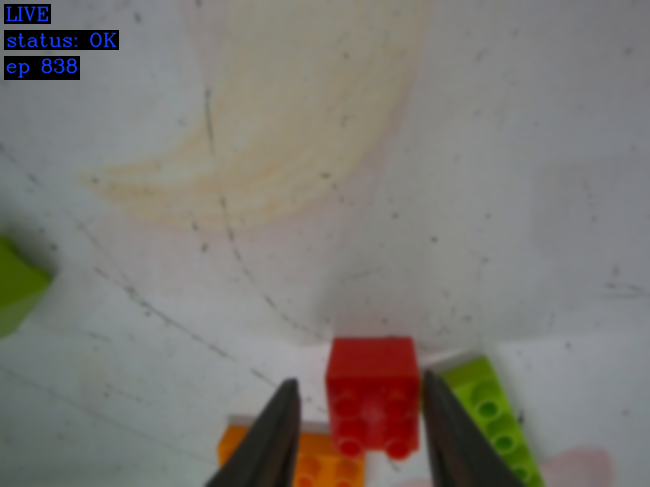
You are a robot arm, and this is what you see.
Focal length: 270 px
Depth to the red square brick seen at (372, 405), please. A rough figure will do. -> 4 inches
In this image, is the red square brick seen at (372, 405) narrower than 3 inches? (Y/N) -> Y
